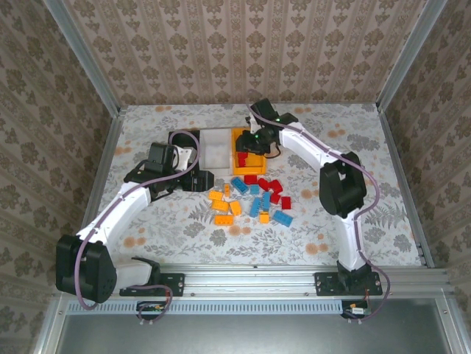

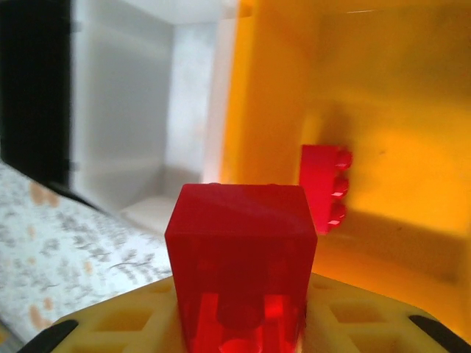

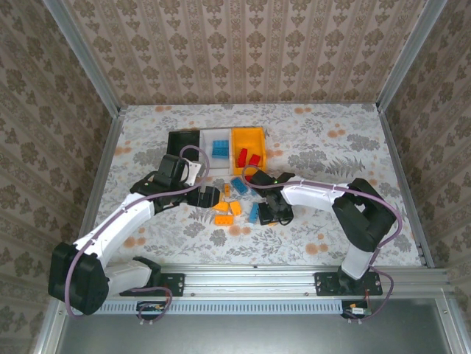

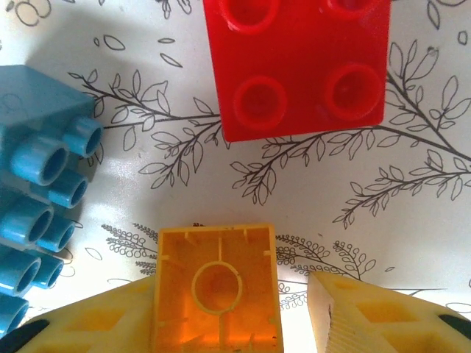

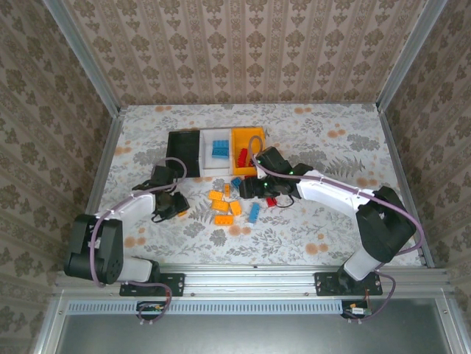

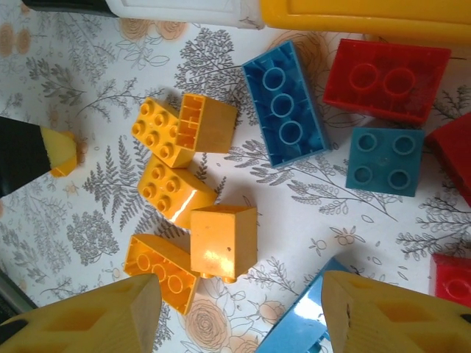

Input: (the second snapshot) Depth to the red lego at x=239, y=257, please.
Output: 6.3 centimetres
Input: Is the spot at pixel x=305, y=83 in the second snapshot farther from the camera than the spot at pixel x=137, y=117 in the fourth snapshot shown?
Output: yes
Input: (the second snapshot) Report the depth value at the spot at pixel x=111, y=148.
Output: 20.7 centimetres
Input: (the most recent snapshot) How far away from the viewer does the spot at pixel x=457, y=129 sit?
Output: 11.4 centimetres
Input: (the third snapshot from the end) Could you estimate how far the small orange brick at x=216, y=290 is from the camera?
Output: 8.0 centimetres
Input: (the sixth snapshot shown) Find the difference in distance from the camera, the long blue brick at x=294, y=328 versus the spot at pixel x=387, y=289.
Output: 7.3 centimetres
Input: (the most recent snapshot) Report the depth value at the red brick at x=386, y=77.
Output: 13.4 centimetres
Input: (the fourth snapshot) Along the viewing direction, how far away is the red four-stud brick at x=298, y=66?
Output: 5.0 centimetres
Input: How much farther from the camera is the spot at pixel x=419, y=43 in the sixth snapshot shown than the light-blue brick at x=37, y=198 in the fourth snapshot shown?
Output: 7.7 centimetres
